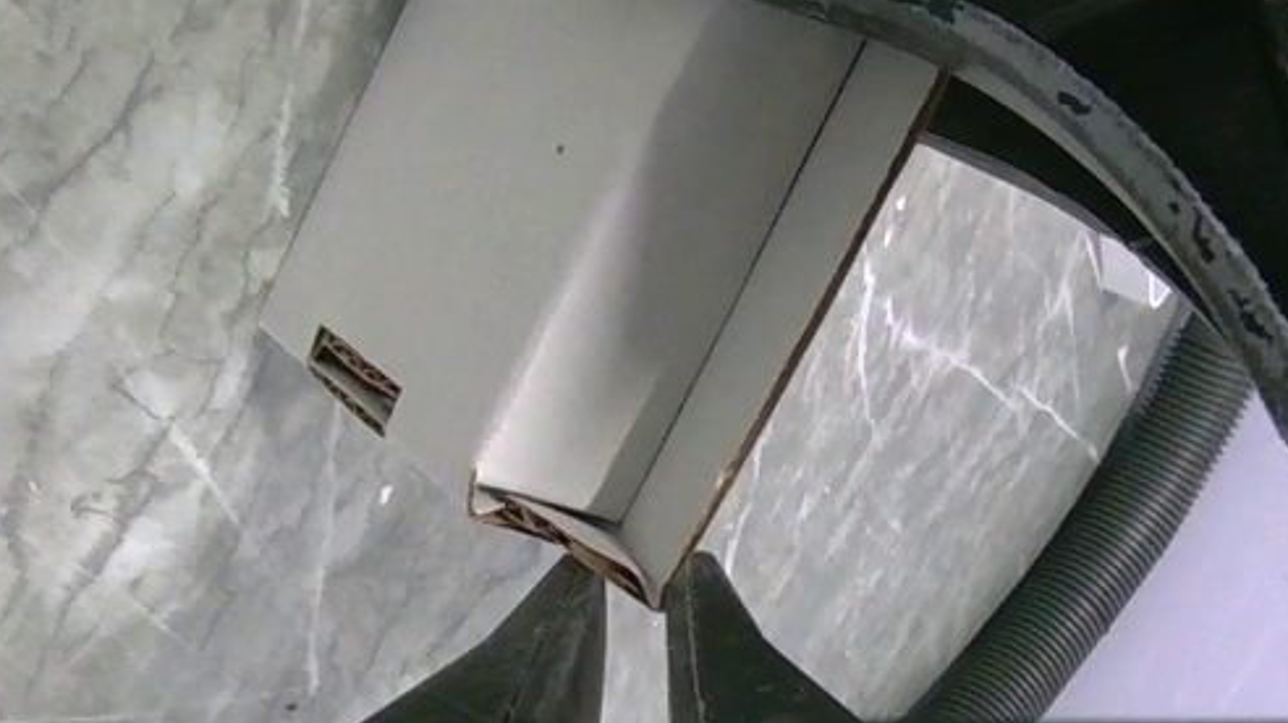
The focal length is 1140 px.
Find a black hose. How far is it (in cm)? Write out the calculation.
Position in the image: (1030, 648)
Opposite edges: (1066, 521), (1146, 577)
Apparent size = √((1146 − 1066)² + (577 − 521)²) = 98 px
Actual size ≈ 4.7 cm
Depth = focal length × actual size ÷ apparent size = 1140 × 4.7 ÷ 98 = 54.7 cm
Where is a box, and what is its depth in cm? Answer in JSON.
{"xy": [629, 140], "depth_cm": 13.8}
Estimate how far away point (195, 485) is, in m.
0.198
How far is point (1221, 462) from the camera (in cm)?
60.7
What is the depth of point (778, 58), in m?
0.136
